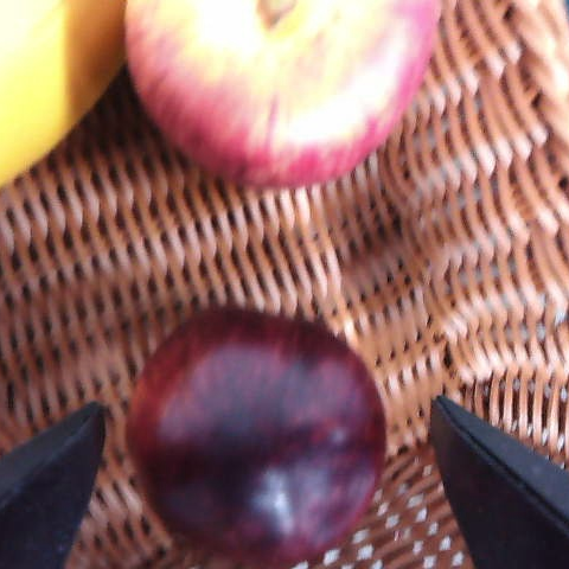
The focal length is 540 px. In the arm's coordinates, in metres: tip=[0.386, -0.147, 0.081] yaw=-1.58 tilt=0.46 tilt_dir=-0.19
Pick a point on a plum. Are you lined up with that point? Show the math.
Plum: at (259, 436)
Going straight down, the gripper lands at: (274, 414)
Gap right in the image ≈ -0.004 m
Gap up in the image ≈ -0.001 m
Image right, in the arm's axes = (cos(yaw), sin(yaw)) = (cos(-1.58), sin(-1.58)) = (-0.009, -1.000)
Image up, in the arm's axes = (-sin(yaw), cos(yaw)) = (1.000, -0.009)
Move = gap right × image right + gap up × image up = -0.004 × (-0.009, -1.000) + (-0.001) × (1.000, -0.009) = (-0.001, 0.004) m
Goal = tip + move = (0.386, -0.147) + (-0.001, 0.004) = (0.385, -0.143) m
Length of the move = √((-0.001)² + 0.004²) = 0.004 m
Lined up (within 0.02 m)? 0.004 < 0.02, so yes
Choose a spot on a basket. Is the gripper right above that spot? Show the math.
Basket: at (498, 273)
Going straight down, the gripper lands at: (274, 414)
Gap right in the image ≈ 0.065 m
Gap up in the image ≈ 0.035 m
Image right, in the arm's axes = (cos(yaw), sin(yaw)) = (cos(-1.58), sin(-1.58)) = (-0.009, -1.000)
Image up, in the arm's axes = (-sin(yaw), cos(yaw)) = (1.000, -0.009)
Move = gap right × image right + gap up × image up = 0.065 × (-0.009, -1.000) + 0.035 × (1.000, -0.009) = (0.034, -0.065) m
Goal = tip + move = (0.386, -0.147) + (0.034, -0.065) = (0.420, -0.212) m
Length of the move = √(0.034² + (-0.065)²) = 0.073 m
Lined up (within 0.02 m)? 0.073 ≥ 0.02, so no
